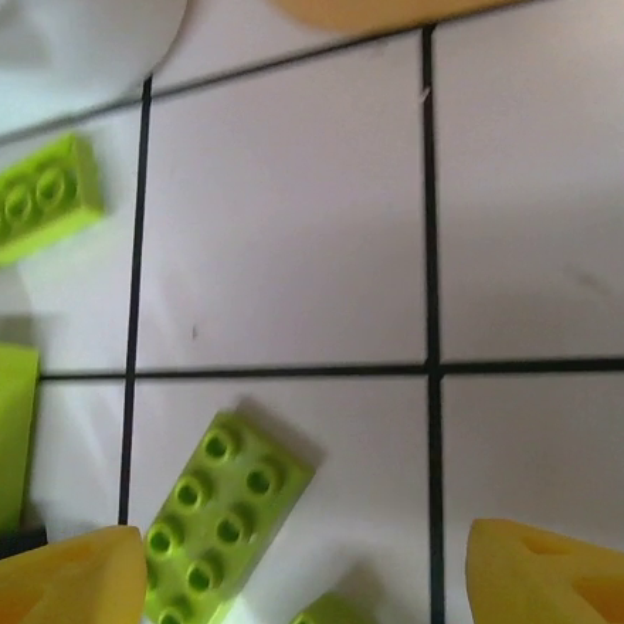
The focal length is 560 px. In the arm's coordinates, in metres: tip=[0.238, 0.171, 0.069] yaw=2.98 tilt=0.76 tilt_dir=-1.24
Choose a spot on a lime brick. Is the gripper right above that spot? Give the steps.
Lime brick: at (220, 528)
Where the gripper would land: (395, 516)
Gap right in the picture ≈ -0.046 m
Gap up in the picture ≈ -0.003 m
Picture right, in the arm's axes = (cos(yaw), sin(yaw)) = (cos(2.98), sin(2.98)) = (-0.987, 0.161)
Picture up, in the arm's axes = (-sin(yaw), cos(yaw)) = (-0.161, -0.987)
Move = gap right × picture right + gap up × picture up = -0.046 × (-0.987, 0.161) + (-0.003) × (-0.161, -0.987) = (0.046, -0.004) m
Target = tip + move = (0.238, 0.171) + (0.046, -0.004) = (0.284, 0.167) m
Length of the move = √(0.046² + (-0.004)²) = 0.046 m
Lined up (within 0.02 m)? 0.046 ≥ 0.02, so no
